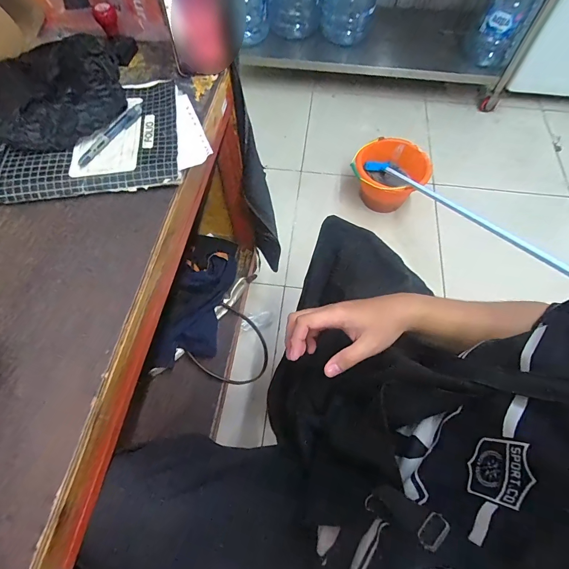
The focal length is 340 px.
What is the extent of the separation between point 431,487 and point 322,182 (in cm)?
137.0

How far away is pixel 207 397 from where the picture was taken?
905 mm

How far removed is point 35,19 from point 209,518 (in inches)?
32.21

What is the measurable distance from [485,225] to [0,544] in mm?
1147

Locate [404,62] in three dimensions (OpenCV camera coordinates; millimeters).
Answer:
(637, -1179, 1792)

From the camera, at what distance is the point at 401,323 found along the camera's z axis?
1.340ft

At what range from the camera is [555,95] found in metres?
1.624

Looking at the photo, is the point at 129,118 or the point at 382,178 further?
the point at 382,178

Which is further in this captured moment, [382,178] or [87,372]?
[382,178]

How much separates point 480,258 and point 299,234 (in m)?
0.699

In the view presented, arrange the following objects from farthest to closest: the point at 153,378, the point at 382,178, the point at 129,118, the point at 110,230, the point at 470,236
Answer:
the point at 382,178, the point at 470,236, the point at 153,378, the point at 129,118, the point at 110,230

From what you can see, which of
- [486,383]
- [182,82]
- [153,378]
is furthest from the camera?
[153,378]

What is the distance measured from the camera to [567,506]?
204mm

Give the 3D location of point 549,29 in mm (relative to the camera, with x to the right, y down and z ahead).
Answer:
(1019, -981, 1296)

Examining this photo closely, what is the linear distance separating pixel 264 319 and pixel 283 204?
57.2cm

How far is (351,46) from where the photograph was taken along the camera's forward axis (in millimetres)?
1735

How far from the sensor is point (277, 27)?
65.70 inches

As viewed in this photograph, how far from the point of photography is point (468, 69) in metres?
1.545

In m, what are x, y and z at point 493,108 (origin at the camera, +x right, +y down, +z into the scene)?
(1.038, -0.873, 1.671)

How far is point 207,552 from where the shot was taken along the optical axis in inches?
14.86

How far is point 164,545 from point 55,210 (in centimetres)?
42.5

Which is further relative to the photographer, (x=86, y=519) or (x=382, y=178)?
(x=382, y=178)

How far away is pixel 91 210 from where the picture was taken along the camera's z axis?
1.432 ft
